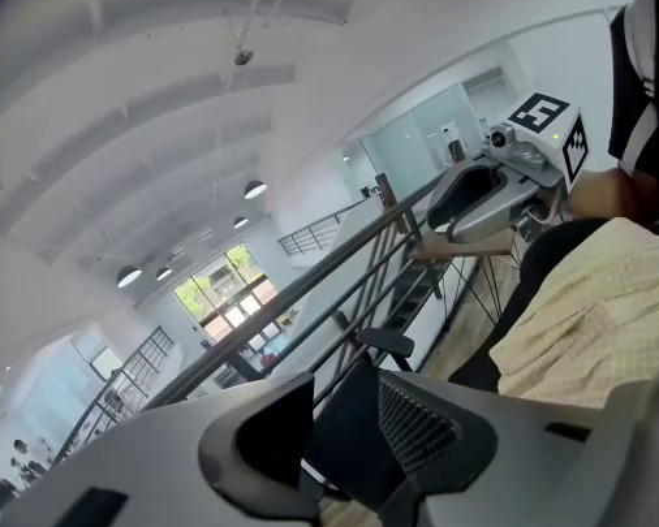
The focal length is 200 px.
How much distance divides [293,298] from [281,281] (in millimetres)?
6978

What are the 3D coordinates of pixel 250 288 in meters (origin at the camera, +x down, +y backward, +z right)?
(0.941, -7.383, -3.077)

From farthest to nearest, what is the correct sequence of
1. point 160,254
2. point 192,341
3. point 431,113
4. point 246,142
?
point 192,341 → point 160,254 → point 246,142 → point 431,113

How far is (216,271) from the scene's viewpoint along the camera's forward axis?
6.827 m

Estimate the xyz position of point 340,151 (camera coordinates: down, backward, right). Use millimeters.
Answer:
(-2593, -4220, 228)

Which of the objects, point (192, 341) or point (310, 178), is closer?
point (310, 178)

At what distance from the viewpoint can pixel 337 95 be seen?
2.987 m

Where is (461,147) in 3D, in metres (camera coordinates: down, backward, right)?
(-1.579, -2.095, 1.723)

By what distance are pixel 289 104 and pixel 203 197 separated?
137.34 inches

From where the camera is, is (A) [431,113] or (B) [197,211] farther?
(B) [197,211]

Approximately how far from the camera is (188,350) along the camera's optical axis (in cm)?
673.7

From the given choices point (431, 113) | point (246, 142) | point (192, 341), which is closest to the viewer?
point (431, 113)

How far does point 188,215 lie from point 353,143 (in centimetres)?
528.9

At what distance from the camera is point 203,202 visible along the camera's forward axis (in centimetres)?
540.9

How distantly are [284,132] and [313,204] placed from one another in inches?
83.46

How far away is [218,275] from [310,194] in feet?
14.901

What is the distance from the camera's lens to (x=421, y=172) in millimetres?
4394

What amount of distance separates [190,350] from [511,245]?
9681mm

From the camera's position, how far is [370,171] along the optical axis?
502.9 cm

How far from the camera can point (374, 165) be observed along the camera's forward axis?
4.932 metres

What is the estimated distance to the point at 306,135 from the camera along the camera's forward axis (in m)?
4.137

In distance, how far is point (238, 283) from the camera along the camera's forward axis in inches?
282.95
